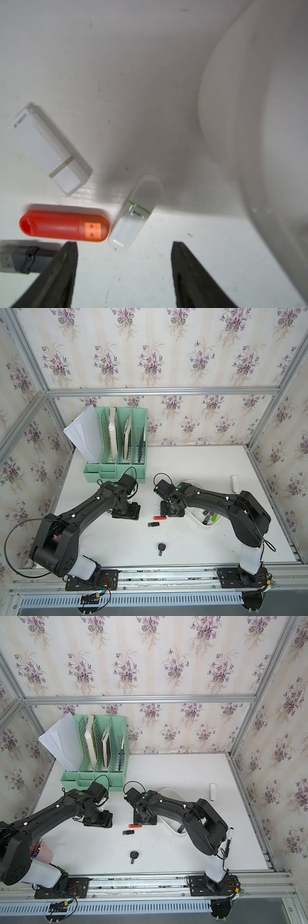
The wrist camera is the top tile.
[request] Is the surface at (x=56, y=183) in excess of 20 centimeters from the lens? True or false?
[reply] false
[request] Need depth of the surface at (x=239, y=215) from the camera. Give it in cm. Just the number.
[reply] 12.5
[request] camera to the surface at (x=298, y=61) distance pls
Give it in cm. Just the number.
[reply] 10.0
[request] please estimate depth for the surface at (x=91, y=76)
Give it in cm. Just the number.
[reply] 8.9
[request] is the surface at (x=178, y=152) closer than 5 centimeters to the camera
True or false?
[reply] false
